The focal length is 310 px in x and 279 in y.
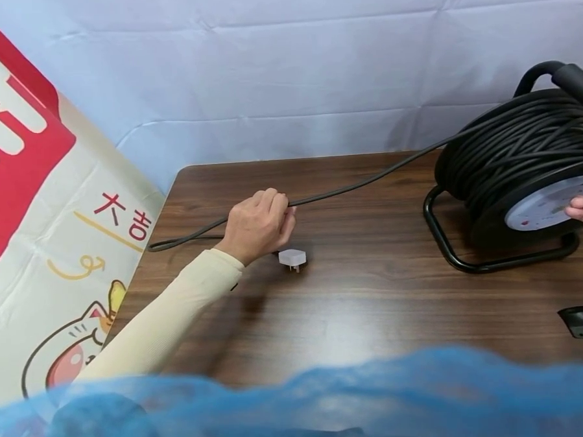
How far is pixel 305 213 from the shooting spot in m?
0.673

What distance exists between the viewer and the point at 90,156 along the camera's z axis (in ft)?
2.040

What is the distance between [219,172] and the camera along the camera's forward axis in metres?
0.824

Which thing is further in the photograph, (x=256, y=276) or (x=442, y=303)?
(x=256, y=276)

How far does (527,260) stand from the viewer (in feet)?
1.691

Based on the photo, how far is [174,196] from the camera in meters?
0.812

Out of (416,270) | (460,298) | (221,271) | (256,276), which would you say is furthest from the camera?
(256,276)

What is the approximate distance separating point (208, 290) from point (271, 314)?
0.577ft

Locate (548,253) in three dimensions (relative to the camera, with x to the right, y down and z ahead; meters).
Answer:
(0.452, 0.069, 0.513)

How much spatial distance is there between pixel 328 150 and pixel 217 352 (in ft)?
1.751

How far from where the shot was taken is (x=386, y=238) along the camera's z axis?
60.4 cm

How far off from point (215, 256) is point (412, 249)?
0.361 m

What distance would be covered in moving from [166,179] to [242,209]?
48.5 centimetres

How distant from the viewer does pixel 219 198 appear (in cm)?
78.4

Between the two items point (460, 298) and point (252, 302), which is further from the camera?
point (252, 302)

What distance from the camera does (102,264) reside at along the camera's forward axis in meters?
0.629

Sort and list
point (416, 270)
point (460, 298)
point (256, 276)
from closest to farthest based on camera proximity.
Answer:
point (460, 298) → point (416, 270) → point (256, 276)

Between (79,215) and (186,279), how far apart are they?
1.006 feet

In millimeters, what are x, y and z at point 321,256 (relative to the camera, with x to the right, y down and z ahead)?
(60, 82, 612)

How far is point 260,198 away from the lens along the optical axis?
1.544 ft

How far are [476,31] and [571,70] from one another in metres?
0.170

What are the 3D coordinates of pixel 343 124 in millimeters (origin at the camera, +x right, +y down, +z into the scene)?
(115, -227, 666)
